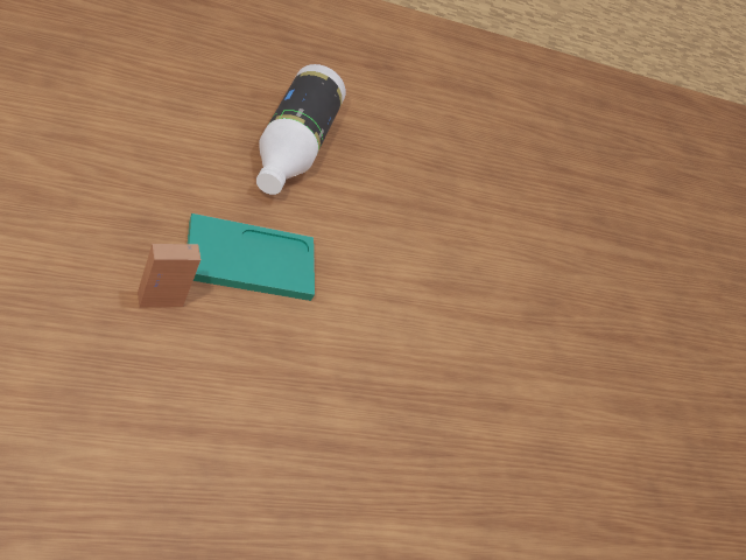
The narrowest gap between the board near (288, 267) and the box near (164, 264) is 1.7 centimeters.
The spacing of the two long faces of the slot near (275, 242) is 2.2 centimeters.
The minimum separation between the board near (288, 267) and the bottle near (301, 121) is 4.3 centimeters.
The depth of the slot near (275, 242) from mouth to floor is 0.4 centimeters.
